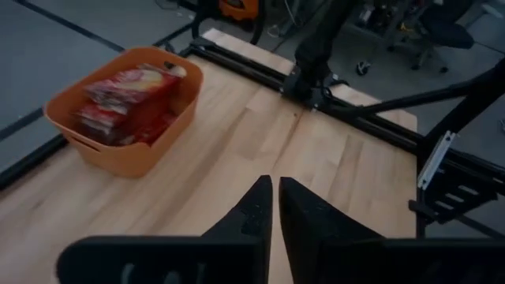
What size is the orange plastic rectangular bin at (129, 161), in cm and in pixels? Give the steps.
Actual size ≈ 28.5 cm
Edges: (79, 153), (184, 60)
Size in pixels = √((184 - 79)² + (153 - 60)²) = 140 px
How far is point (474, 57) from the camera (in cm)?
368.9
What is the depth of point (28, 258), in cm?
37.5
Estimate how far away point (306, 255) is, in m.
0.071
